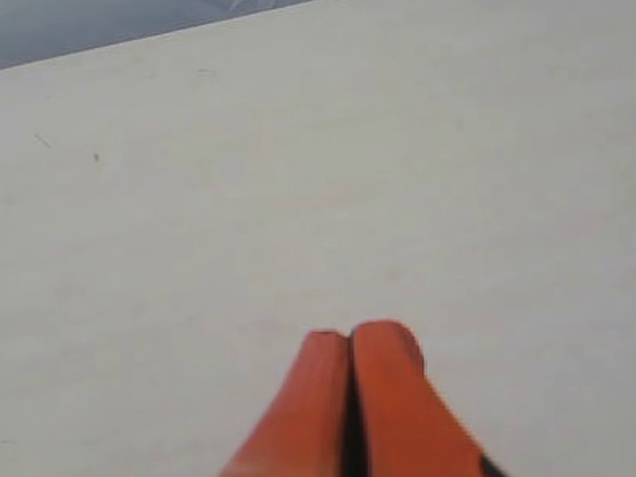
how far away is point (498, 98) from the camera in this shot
0.484 metres from the camera.

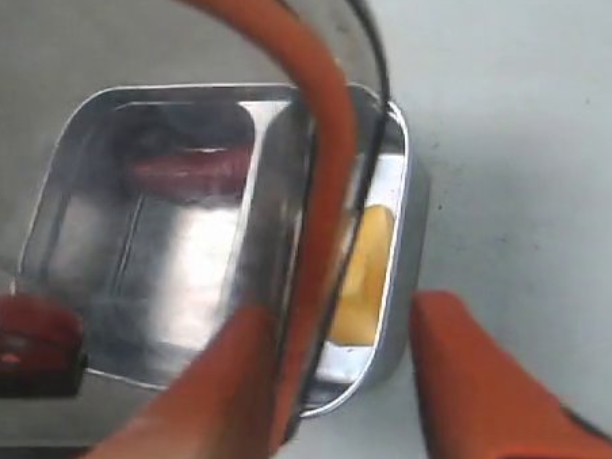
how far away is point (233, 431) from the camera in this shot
0.083 metres from the camera.

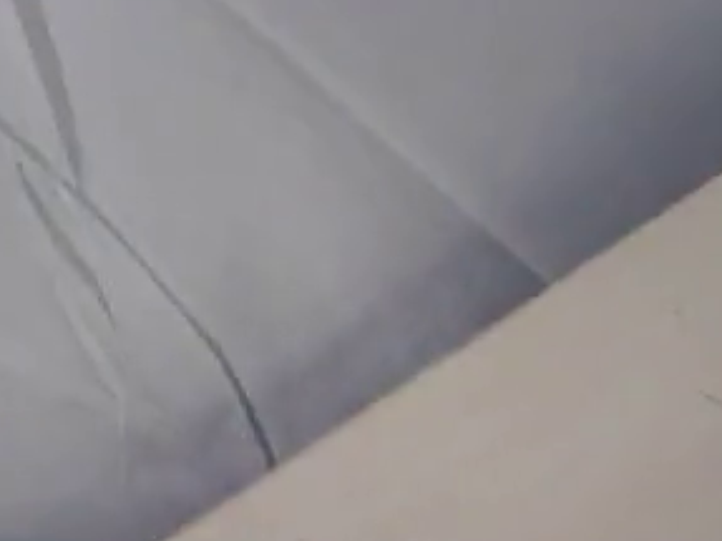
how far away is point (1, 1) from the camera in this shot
0.582 metres from the camera.

